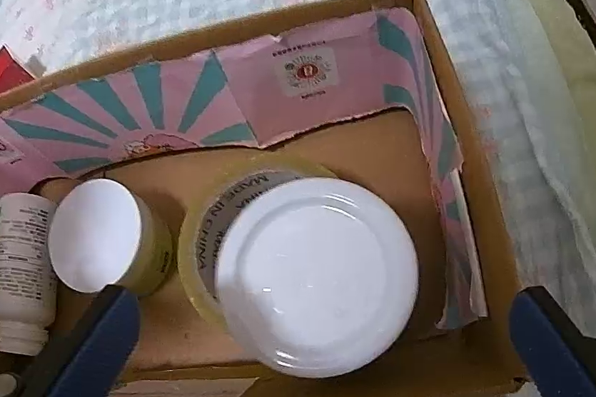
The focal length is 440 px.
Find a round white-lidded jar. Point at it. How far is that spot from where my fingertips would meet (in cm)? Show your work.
Where the fingertips would meet: pixel (327, 284), depth: about 12.9 cm
Round white-lidded jar: pixel (315, 279), depth: about 13.5 cm
Forward = object depth - fingertip depth = 13.5 - 12.9 = 0.6 cm
Right of the fingertips: about -0.4 cm
Down from the fingertips: about 0.0 cm
Distance = sqrt(forward^2 + right^2 + down^2) = sqrt(0.6^2 + (-0.4)^2 + 0.0^2) = 0.7 cm
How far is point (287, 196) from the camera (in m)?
0.15
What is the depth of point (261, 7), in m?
0.31
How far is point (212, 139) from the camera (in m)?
0.25
